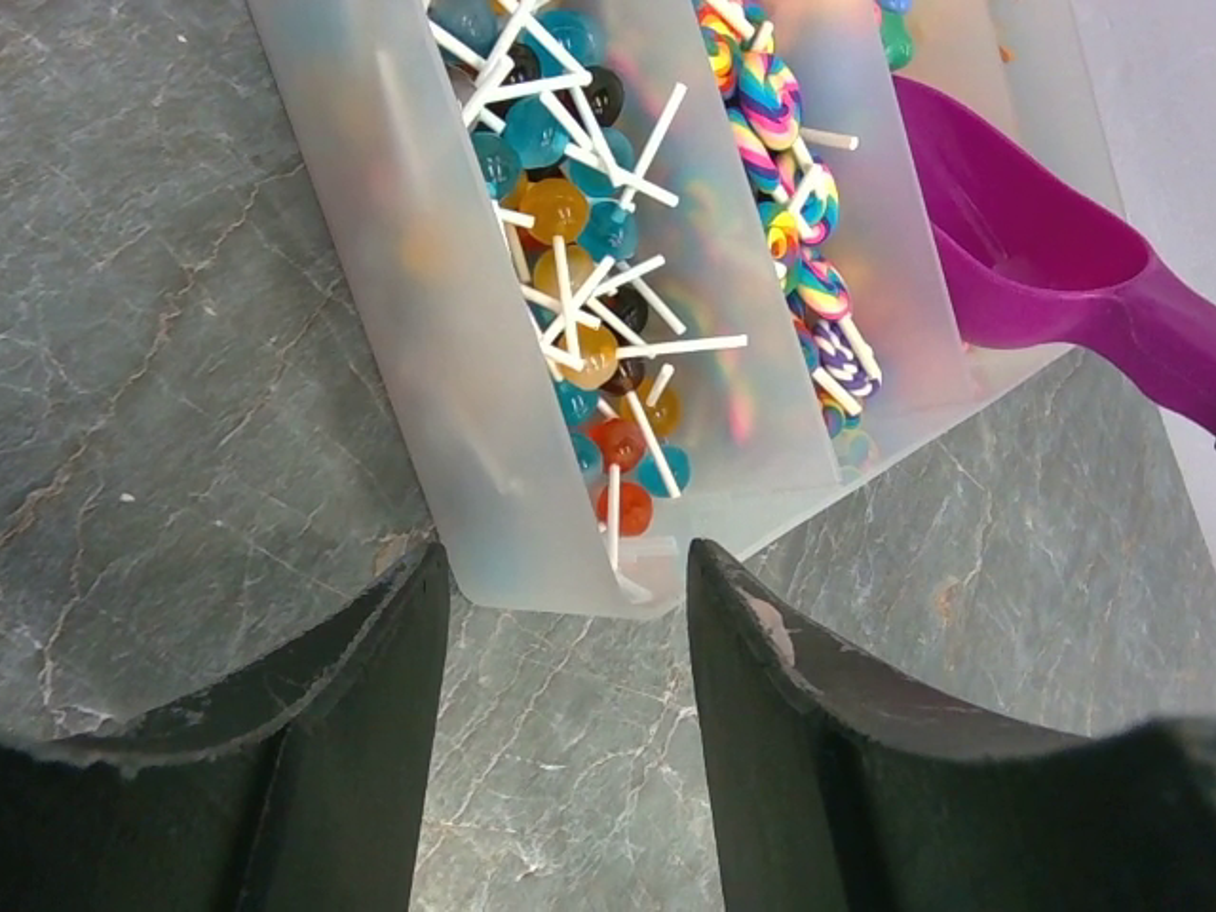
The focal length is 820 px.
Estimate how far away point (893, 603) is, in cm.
28.9
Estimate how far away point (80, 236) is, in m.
0.149
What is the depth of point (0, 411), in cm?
13.9
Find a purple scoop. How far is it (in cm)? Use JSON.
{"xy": [1057, 276], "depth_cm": 23.9}
